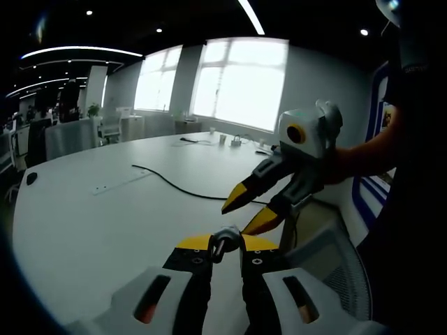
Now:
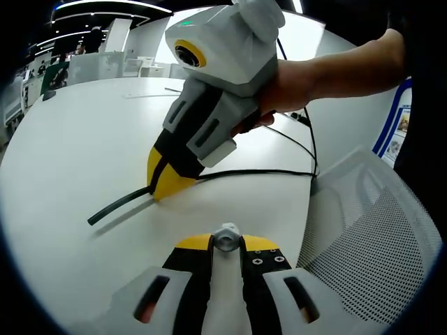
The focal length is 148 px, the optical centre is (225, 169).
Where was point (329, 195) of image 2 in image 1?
hidden
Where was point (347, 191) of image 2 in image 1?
hidden
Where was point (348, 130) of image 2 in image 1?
hidden
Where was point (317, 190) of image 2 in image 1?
hidden
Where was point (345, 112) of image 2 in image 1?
hidden
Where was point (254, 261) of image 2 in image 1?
on the gripper
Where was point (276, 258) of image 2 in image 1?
on the gripper
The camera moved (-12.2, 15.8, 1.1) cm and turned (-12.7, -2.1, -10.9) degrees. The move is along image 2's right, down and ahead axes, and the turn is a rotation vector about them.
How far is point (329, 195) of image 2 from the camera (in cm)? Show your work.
In image 1: hidden, so can't triangulate
Depth by eye ≈ 27.1 cm
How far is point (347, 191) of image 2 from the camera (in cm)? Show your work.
In image 1: hidden, so can't triangulate
Depth by eye ≈ 23.4 cm
